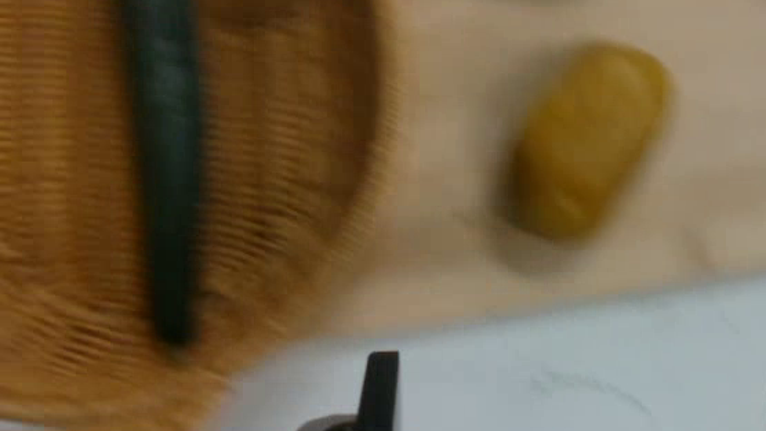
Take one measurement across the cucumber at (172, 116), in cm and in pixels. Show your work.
True size ≈ 2.9 cm
Endpoints: (134, 121), (201, 113)
Apparent size = sqrt((201 - 134)^2 + (121 - 113)^2) = 67 px
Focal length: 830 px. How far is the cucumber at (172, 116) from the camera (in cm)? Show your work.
Depth = focal length * true size / apparent size = 830 * 2.9 / 67 = 35.9 cm
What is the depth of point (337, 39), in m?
0.399
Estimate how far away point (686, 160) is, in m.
0.389
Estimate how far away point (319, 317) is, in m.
0.383
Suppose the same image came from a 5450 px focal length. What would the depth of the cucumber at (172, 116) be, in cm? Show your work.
Depth = focal length * true size / apparent size = 5450 * 2.9 / 67 = 235.9 cm
